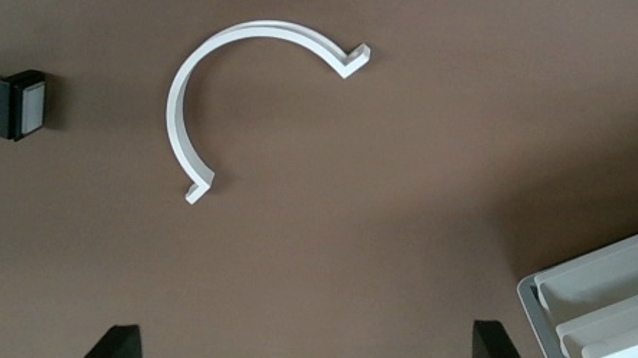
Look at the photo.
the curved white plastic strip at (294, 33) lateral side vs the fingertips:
left
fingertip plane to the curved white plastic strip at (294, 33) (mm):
264
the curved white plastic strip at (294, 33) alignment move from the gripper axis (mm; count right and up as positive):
-29, 106
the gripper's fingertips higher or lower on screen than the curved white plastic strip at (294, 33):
lower
